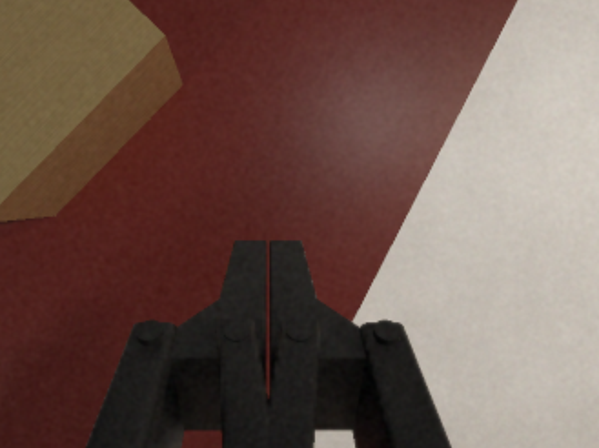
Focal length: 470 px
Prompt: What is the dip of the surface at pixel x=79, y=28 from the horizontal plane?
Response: 0 degrees.

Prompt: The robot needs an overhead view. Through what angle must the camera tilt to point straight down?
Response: 10 degrees.

